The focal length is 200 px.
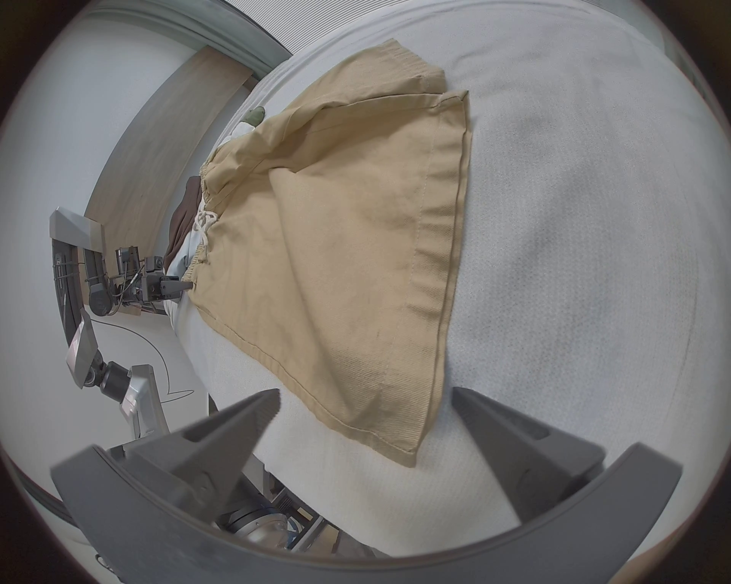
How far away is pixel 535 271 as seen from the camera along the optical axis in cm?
7.4

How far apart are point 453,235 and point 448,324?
4.7 centimetres

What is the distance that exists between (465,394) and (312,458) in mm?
128

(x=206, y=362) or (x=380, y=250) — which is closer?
(x=380, y=250)

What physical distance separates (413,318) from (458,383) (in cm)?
4.0

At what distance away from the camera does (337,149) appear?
159 millimetres

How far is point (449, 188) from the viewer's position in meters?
0.103

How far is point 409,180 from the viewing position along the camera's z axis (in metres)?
0.118

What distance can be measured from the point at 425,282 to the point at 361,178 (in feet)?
0.315

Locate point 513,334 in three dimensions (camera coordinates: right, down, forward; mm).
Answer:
(68, 19, 76)

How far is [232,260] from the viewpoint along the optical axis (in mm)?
246

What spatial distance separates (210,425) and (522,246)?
0.482 feet

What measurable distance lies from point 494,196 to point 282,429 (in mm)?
228

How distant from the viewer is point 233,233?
253 mm

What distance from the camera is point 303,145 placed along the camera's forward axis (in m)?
0.161

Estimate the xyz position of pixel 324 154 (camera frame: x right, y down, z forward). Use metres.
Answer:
(-0.039, -0.136, 0.167)

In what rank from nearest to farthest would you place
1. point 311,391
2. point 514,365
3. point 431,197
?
point 514,365, point 431,197, point 311,391

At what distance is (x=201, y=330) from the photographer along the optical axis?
284mm

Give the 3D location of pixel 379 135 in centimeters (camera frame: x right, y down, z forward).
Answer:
(1.3, -13.2, 13.9)

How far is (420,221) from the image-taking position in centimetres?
11.0

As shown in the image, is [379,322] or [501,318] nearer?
[501,318]

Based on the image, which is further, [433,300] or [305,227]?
[305,227]

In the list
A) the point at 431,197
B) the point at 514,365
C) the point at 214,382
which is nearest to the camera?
the point at 514,365
